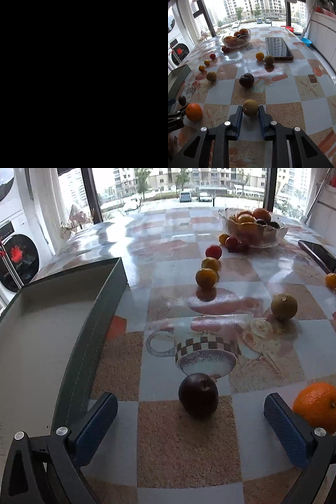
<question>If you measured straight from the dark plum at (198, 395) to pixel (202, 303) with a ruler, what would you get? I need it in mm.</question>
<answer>102 mm</answer>
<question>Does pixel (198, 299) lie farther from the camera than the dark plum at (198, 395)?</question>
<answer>Yes</answer>
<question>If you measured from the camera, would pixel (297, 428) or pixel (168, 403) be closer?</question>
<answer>Pixel (297, 428)</answer>
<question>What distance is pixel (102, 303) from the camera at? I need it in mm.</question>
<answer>149 mm</answer>
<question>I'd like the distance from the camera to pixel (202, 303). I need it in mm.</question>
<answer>170 mm</answer>
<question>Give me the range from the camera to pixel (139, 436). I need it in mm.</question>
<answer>103 mm</answer>
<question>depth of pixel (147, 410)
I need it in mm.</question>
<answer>114 mm</answer>
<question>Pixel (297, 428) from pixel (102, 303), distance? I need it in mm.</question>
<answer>167 mm</answer>
